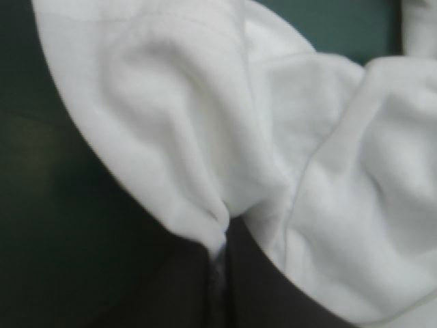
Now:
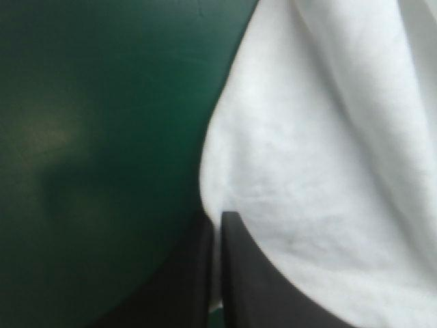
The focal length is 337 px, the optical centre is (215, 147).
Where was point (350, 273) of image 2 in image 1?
out of view
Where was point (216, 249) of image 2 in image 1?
on the gripper
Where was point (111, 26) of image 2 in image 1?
out of view
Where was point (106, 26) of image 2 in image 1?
out of view
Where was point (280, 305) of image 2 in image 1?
on the gripper
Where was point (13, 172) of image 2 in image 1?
out of view
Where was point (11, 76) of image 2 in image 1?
out of view
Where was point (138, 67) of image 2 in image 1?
out of view
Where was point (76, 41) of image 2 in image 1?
out of view
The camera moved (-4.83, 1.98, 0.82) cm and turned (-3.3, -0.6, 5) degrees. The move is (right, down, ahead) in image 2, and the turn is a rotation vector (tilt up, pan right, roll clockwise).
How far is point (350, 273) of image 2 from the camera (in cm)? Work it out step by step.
Match in image 1: out of view, so can't triangulate
Depth by eye ≈ 13.7 cm
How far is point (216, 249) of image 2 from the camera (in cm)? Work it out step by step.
Match in image 1: it moves with the camera, so can't triangulate
Depth by eye ≈ 11.4 cm
